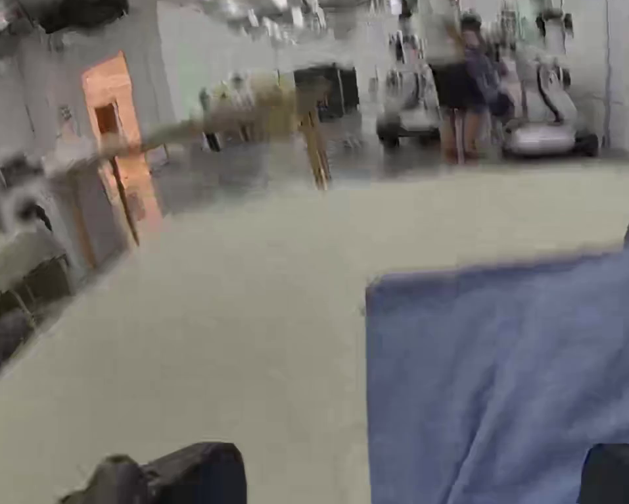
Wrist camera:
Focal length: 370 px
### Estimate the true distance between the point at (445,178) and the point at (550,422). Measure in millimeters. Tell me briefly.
roughly 893 mm

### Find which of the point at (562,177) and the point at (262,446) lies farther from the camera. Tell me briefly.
I'd go with the point at (562,177).

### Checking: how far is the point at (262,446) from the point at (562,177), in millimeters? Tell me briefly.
Straight line: 1038 mm.

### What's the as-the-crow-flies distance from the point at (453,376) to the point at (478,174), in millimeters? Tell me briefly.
About 852 mm.

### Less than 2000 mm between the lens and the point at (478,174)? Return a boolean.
true

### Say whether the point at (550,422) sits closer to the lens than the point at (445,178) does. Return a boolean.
true

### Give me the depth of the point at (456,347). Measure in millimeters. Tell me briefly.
389 mm.

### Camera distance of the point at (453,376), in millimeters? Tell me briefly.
I'd estimate 355 mm.

